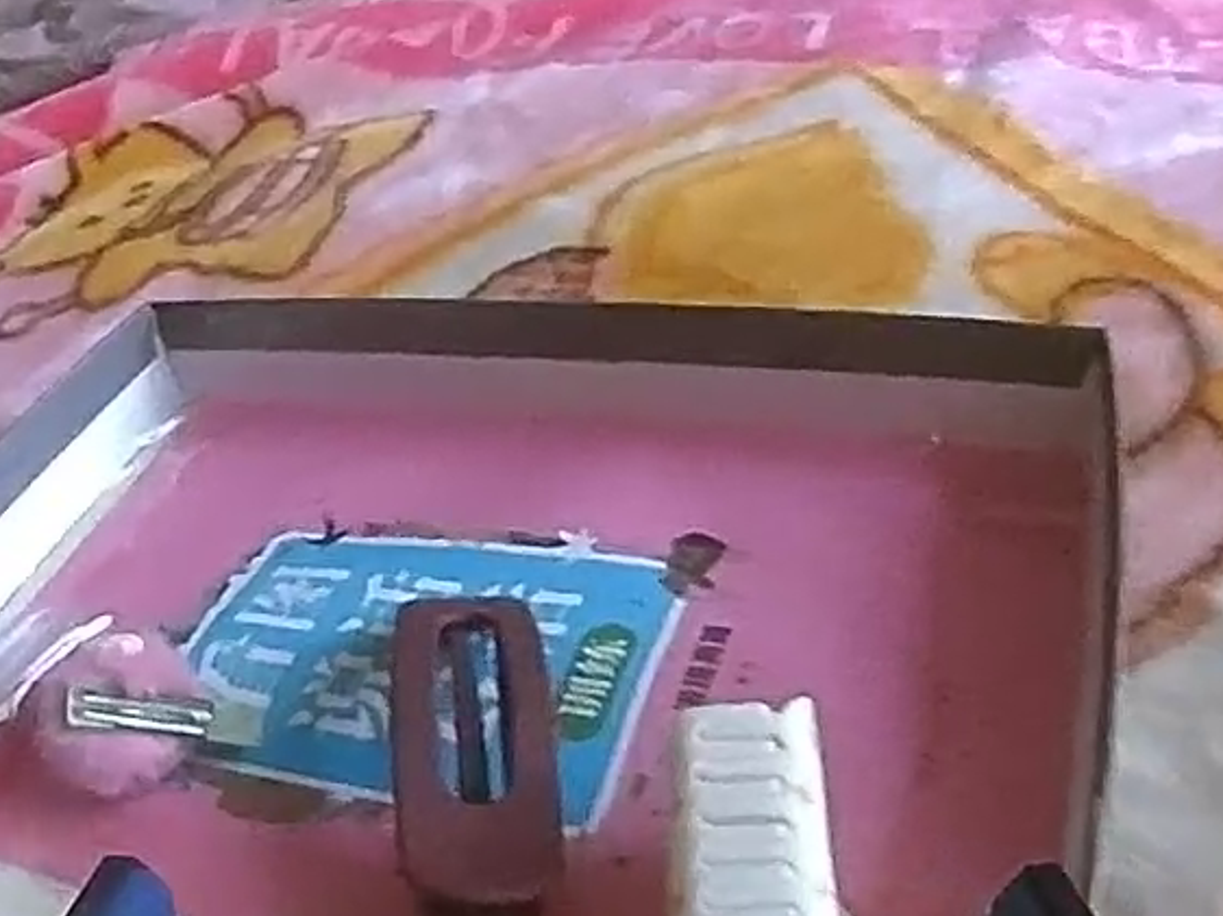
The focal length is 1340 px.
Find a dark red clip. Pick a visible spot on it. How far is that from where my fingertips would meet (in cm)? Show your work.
Where the fingertips would meet: pixel (591, 913), depth ≈ 12.9 cm
Dark red clip: pixel (464, 679), depth ≈ 28.0 cm
Forward = object depth − fingertip depth = 28.0 − 12.9 = 15.1 cm
Right of the fingertips ≈ -2.5 cm
Down from the fingertips ≈ -0.8 cm
Straight-line distance = √(forward² + right² + down²) = √(15.1² + (-2.5)² + (-0.8)²) = 15.3 cm
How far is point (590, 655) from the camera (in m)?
0.310
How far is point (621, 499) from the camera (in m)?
0.358
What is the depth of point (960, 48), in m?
0.590
